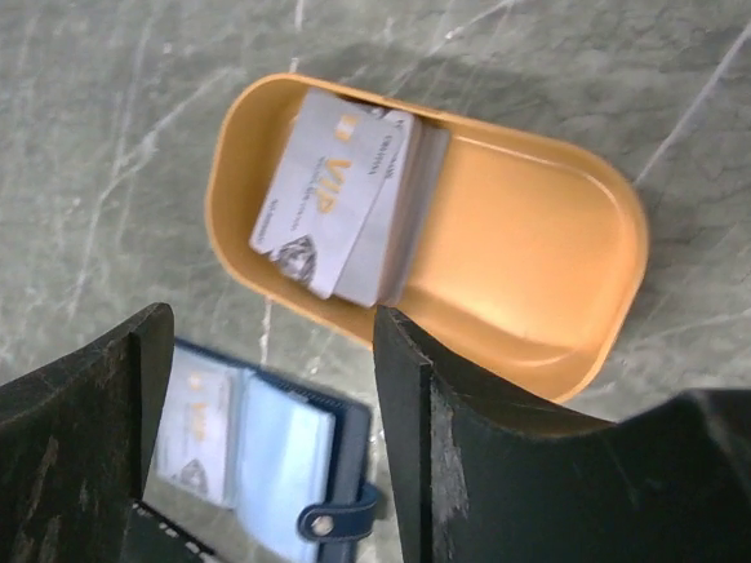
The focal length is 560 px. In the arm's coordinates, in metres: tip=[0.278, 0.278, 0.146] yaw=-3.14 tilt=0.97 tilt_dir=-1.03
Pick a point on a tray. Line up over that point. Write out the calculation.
Tray: pixel (532, 249)
Where the gripper would land: (455, 273)
Error right in the image ≈ 0.033 m
Error up in the image ≈ 0.013 m
Image right, in the arm's axes = (cos(yaw), sin(yaw)) = (cos(-3.14), sin(-3.14)) = (-1.000, -0.002)
Image up, in the arm's axes = (-sin(yaw), cos(yaw)) = (0.002, -1.000)
Move = error right * image right + error up * image up = 0.033 * (-1.000, -0.002) + 0.013 * (0.002, -1.000) = (-0.033, -0.013) m
Goal = tip + move = (0.278, 0.278) + (-0.033, -0.013) = (0.245, 0.265) m
Length of the move = sqrt((-0.033)^2 + (-0.013)^2) = 0.035 m
Lined up already (within 0.02 m)? 0.035 >= 0.02, so no
